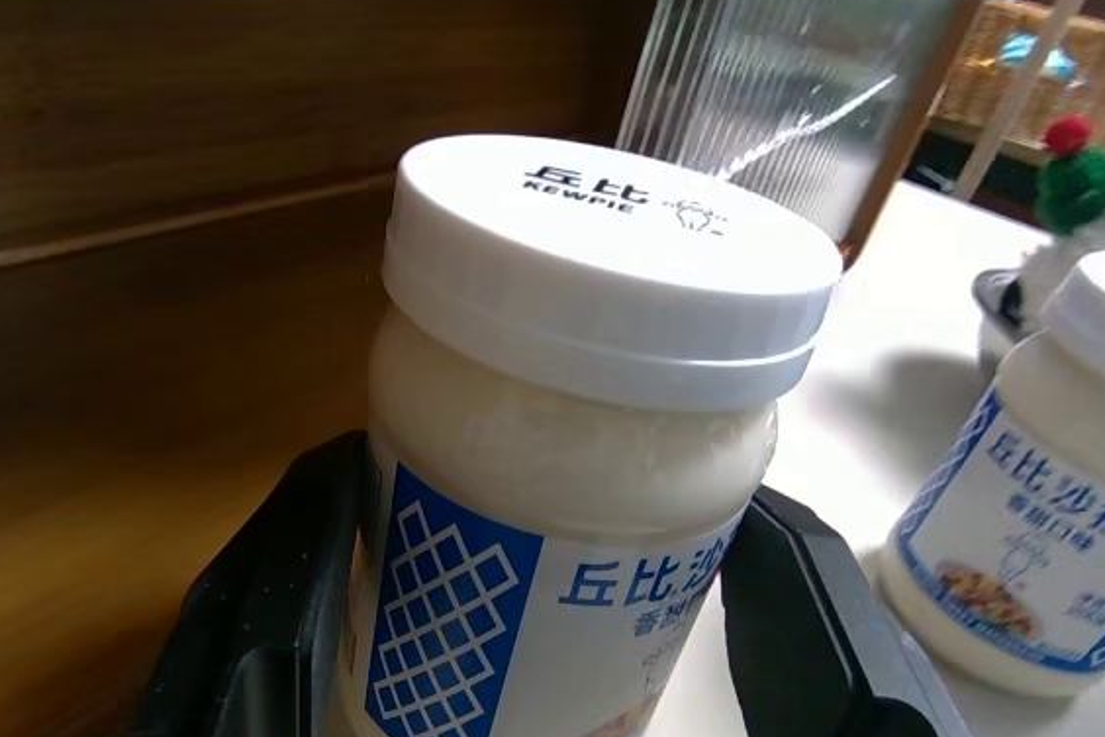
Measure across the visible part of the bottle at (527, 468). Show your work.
Real span: about 4.4 cm
Edges: (372, 448), (749, 497)
Apparent span = sqrt((749 - 372)^2 + (497 - 448)^2) = 380 px
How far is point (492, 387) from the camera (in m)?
0.079
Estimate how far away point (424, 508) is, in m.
0.088
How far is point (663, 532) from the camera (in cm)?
8.2
